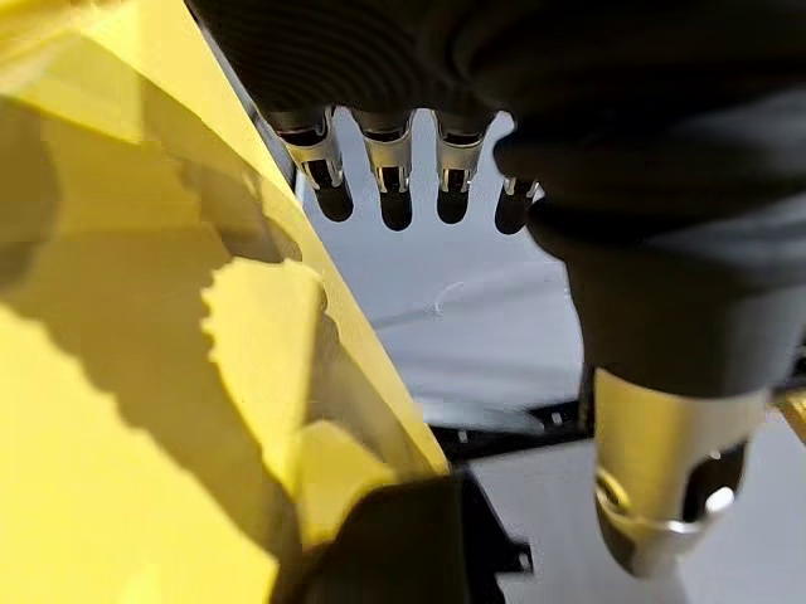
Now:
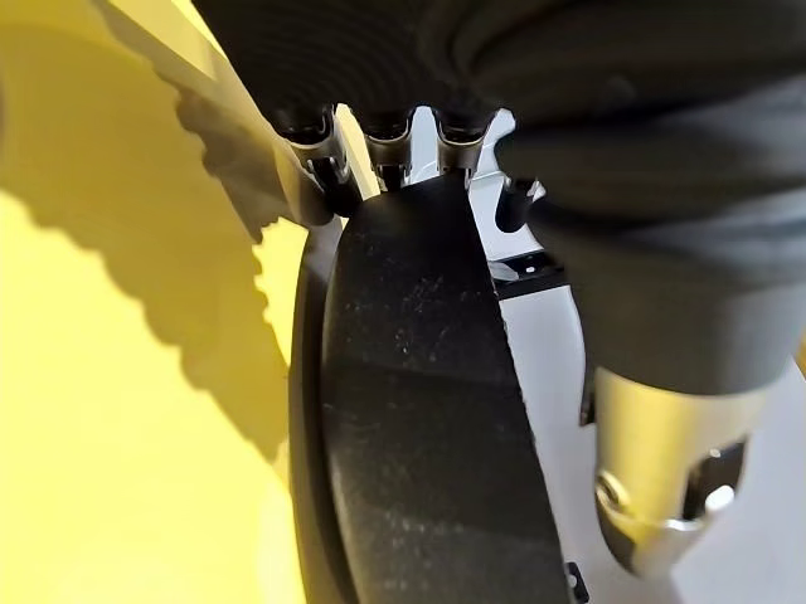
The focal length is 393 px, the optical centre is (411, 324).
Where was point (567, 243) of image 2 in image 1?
on the gripper
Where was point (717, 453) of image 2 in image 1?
on the gripper
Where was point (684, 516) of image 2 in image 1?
on the gripper
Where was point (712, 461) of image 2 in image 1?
on the gripper
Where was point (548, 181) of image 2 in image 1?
on the gripper
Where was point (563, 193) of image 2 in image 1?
on the gripper
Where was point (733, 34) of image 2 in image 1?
on the gripper
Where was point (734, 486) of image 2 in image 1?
on the gripper
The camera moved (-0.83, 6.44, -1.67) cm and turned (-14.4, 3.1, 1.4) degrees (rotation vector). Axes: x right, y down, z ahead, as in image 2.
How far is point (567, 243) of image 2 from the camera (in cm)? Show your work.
Same point in image 1: it moves with the camera, so can't triangulate
Estimated depth ≈ 6.4 cm
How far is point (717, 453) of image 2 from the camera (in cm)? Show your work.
Same point in image 1: it moves with the camera, so can't triangulate
Estimated depth ≈ 6.9 cm
